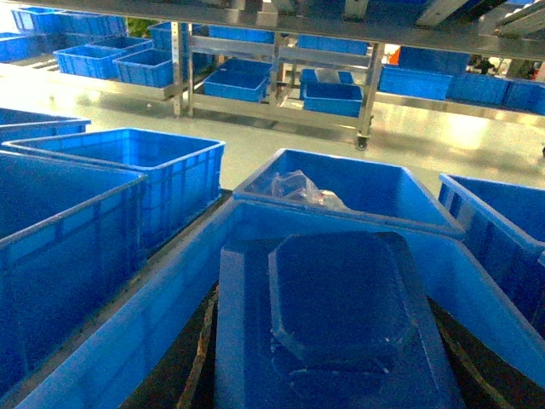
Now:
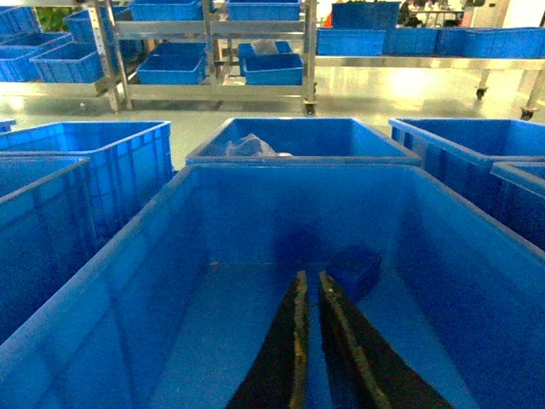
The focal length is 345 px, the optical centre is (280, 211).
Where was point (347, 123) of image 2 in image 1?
[396, 172]
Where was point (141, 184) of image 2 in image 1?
[188, 200]
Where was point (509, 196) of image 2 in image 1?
out of view
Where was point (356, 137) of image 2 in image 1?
[402, 191]
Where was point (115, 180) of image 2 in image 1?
[166, 195]
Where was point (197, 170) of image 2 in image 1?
[242, 206]
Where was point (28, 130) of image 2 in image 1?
[99, 133]
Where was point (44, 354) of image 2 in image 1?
[81, 389]
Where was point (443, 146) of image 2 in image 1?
[491, 219]
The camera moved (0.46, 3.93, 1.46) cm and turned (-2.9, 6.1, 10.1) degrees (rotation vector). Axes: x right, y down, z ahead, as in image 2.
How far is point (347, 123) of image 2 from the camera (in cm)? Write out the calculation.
In image 1: (396, 172)
Lens distortion: small
Without the rotation = (396, 172) rotated by (2.9, -6.1, -10.1) degrees = (347, 139)
Shift in y = 139 - 123 = 16 px
Pixels from centre = 139 - 211 = -72 px
Depth = (focal length * move down - pixels from centre * move ahead) / shift = (345 * 3.93 - (-72) * 1.46) / 16 = (1355.85 - (-105.12)) / 16 = 1460.97 / 16 = 91.3 cm
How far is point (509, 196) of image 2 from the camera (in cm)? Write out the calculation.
In image 1: out of view, so can't triangulate
Depth by eye: about 44.7 cm
